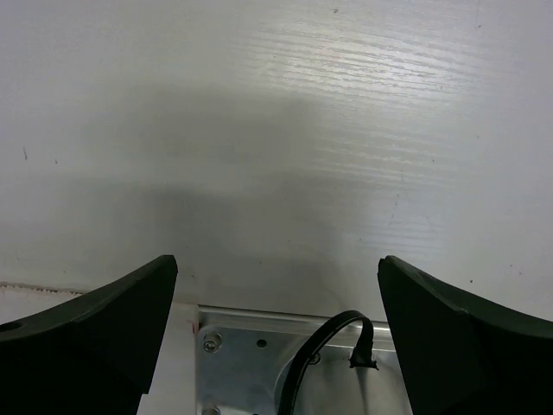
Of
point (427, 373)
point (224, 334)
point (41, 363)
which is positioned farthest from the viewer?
point (224, 334)

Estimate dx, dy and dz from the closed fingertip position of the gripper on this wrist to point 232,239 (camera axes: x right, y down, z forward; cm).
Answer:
(-2.6, -0.6, 4.8)

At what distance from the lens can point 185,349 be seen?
0.708ft

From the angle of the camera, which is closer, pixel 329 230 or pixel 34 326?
pixel 34 326

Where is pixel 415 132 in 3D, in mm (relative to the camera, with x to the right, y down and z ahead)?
(69, -41, 175)

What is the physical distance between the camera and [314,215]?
0.191m

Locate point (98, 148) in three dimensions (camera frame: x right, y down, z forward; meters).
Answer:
(-0.099, -0.034, 0.182)

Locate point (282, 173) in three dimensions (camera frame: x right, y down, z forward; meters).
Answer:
(0.000, -0.021, 0.184)

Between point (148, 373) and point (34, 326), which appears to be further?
point (148, 373)

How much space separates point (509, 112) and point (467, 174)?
36mm

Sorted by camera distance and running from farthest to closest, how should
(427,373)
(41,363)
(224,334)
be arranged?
(224,334)
(427,373)
(41,363)

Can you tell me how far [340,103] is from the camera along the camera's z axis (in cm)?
17.2

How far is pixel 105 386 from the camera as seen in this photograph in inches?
3.55

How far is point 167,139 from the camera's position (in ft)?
0.591

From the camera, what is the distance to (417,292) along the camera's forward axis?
10.6cm

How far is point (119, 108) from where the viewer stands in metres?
0.176

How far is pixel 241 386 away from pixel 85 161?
0.495ft

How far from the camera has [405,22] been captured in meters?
0.160

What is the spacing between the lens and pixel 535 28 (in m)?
0.159

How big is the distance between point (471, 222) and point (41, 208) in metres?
0.246

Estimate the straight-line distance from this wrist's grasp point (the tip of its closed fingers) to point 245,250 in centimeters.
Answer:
5.3

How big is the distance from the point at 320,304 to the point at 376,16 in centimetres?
15.8

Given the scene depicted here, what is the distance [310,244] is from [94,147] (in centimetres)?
13.0

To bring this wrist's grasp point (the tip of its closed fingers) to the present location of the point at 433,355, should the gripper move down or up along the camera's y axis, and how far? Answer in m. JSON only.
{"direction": "down", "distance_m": 0.020}

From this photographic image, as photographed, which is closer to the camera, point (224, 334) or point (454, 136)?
point (454, 136)

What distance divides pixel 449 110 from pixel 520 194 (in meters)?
0.063

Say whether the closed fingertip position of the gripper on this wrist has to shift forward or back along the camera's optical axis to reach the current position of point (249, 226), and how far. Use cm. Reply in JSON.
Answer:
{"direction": "forward", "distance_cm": 4.5}
